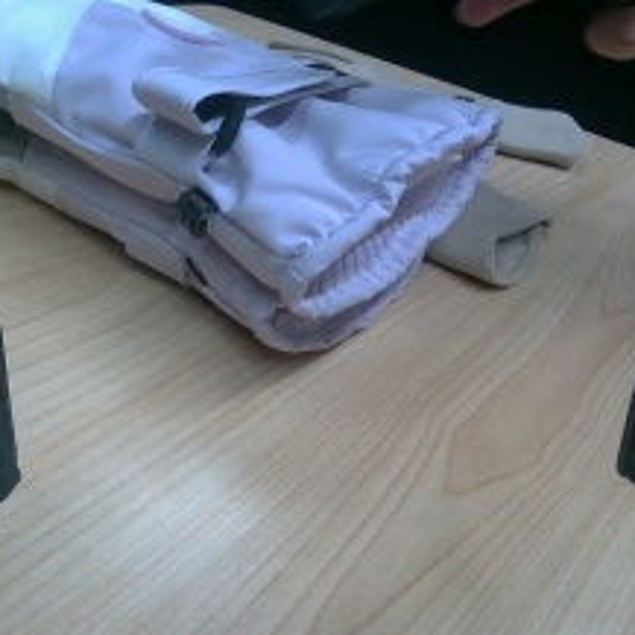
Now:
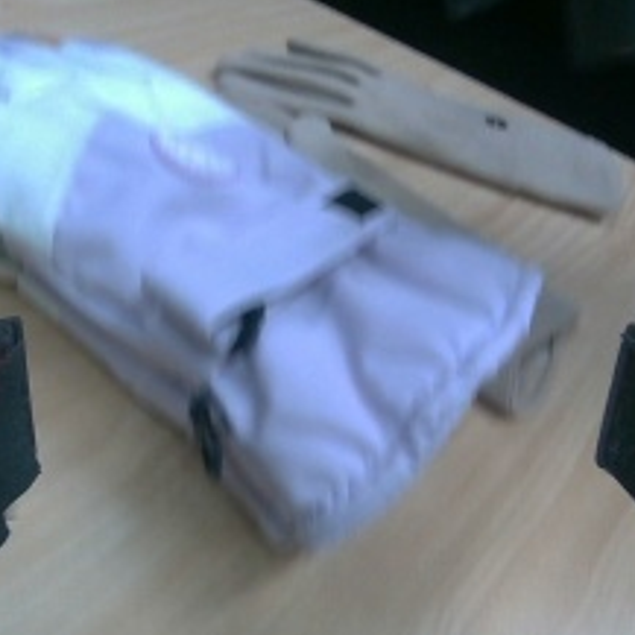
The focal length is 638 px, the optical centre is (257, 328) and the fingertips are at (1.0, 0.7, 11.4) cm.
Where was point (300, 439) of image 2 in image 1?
[280, 198]
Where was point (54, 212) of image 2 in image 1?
[54, 63]
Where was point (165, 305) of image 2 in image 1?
[154, 98]
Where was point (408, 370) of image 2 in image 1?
[379, 150]
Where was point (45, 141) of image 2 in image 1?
[46, 15]
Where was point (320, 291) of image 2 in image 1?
[297, 120]
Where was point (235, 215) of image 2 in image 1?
[218, 62]
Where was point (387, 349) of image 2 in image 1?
[359, 143]
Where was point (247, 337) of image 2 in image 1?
[229, 137]
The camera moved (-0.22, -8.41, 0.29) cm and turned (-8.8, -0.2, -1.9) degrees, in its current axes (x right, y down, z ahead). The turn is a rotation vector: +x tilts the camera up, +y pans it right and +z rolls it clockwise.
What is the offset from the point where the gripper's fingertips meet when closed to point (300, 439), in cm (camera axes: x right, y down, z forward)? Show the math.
Same point in image 1: (280, 198)
Lens distortion: small
With the camera's turn undone = (280, 198) rotated by (8.8, 0.2, 1.9) degrees = (289, 93)
Disparity in y = 93 - 439 = -346 px
Pixels from centre = 93 - 328 = -235 px
Depth = (focal length × move down - pixels from centre × move ahead) / disparity = (638 × (-8.41) - (-235) × 0.29) / (-346) = (-5365.58 - (-68.15)) / (-346) = -5297.43 / (-346) = 15.3 cm
Right of the camera = (x - centre x) × depth / focal length = (300 - 257) × 15.3 / 638 = 1.0 cm
Down from the camera = (y - centre y) × depth / focal length = (439 - 328) × 15.3 / 638 = 2.7 cm
From the fingertips = (right, down, depth) - fingertips = (1.0, 2.7, 15.3) - (1.0, 0.7, 11.4) = (0.0, 2.0, 3.9) cm
Would closing now pinch that exact spot? no
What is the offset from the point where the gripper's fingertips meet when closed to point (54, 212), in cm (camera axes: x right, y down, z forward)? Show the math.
Same point in image 1: (54, 63)
Lens distortion: small
With the camera's turn undone = (54, 63) rotated by (8.8, 0.2, 1.9) degrees = (51, -68)
Disparity in y = -68 - 212 = -280 px
Pixels from centre = -68 - 328 = -396 px
Depth = (focal length × move down - pixels from centre × move ahead) / disparity = (638 × (-8.41) - (-396) × 0.29) / (-280) = (-5365.58 - (-114.84)) / (-280) = -5250.74 / (-280) = 18.8 cm
Right of the camera = (x - centre x) × depth / focal length = (54 - 257) × 18.8 / 638 = -6.0 cm
Down from the camera = (y - centre y) × depth / focal length = (212 - 328) × 18.8 / 638 = -3.4 cm
From the fingertips = (right, down, depth) - fingertips = (-6.0, -3.4, 18.8) - (1.0, 0.7, 11.4) = (-7.0, -4.1, 7.4) cm
Would closing now pinch that exact spot? no
